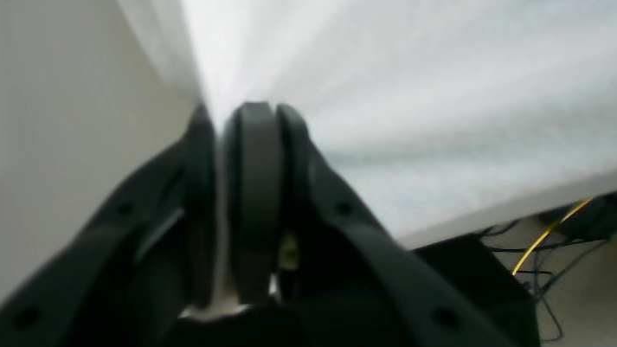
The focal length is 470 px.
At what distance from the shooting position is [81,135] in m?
0.139

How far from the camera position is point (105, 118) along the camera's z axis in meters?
0.137

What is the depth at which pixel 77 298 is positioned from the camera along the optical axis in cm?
6.1

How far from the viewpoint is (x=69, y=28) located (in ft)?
0.416

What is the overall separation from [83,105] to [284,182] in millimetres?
77

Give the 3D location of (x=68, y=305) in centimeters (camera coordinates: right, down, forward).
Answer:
(-3.3, 1.8, 6.0)

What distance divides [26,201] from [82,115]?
38 mm

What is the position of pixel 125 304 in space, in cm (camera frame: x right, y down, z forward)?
(-2.9, 2.1, 7.2)

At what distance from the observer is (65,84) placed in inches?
5.22

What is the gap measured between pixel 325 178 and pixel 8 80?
104 millimetres

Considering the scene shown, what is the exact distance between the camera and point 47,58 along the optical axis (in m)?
0.129

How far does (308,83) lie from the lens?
0.131m

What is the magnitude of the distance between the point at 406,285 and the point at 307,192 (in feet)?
0.095

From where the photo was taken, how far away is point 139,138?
140 millimetres

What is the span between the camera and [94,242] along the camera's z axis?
7.2cm

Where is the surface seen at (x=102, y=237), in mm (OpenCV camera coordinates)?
(-34, 11, 74)
